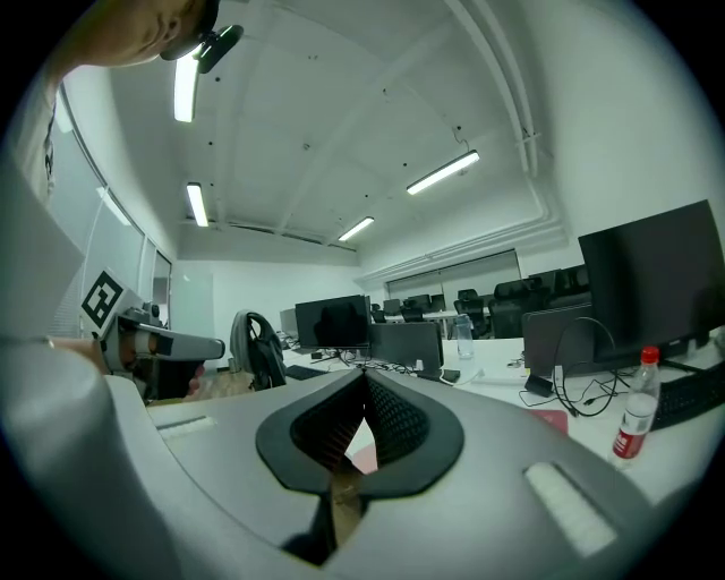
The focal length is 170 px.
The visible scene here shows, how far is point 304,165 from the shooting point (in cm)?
249.5

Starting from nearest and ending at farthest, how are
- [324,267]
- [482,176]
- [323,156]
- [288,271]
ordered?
[323,156] < [482,176] < [288,271] < [324,267]

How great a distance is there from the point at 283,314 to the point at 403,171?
3376 millimetres

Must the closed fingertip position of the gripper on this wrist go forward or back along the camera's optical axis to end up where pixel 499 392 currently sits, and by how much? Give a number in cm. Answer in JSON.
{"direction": "forward", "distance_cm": 34.3}

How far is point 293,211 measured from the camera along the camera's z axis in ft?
12.277

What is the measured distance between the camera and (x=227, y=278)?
131.12 inches

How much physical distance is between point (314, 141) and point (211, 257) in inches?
133.49

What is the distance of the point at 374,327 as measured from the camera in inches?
43.31

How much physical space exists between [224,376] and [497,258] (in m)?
6.093

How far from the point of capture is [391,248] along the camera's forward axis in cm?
475.7

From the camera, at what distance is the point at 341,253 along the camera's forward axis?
18.433ft

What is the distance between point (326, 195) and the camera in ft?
10.983

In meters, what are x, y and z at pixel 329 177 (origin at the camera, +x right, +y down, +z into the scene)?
(-0.647, -2.046, 2.837)

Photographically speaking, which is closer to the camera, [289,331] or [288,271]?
[289,331]

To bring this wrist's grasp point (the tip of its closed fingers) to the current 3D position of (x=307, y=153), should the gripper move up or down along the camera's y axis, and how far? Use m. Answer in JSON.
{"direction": "up", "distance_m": 2.195}

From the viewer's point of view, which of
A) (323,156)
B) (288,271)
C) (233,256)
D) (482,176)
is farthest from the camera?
(288,271)

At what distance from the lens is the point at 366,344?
1078 millimetres

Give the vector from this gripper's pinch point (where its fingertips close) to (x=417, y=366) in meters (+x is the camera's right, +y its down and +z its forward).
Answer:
(0.292, 0.372, 0.727)

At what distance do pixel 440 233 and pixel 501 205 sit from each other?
1413mm

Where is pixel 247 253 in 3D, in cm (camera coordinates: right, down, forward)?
(-290.9, -83.4, 374.6)

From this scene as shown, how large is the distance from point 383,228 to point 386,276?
56.57 inches

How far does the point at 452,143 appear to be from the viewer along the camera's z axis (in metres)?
2.058

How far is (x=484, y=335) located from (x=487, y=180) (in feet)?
9.839

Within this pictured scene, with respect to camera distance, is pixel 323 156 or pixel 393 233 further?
pixel 393 233

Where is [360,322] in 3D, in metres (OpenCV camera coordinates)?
(-0.019, 0.236, 1.103)

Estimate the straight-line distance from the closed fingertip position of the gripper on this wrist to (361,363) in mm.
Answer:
1056
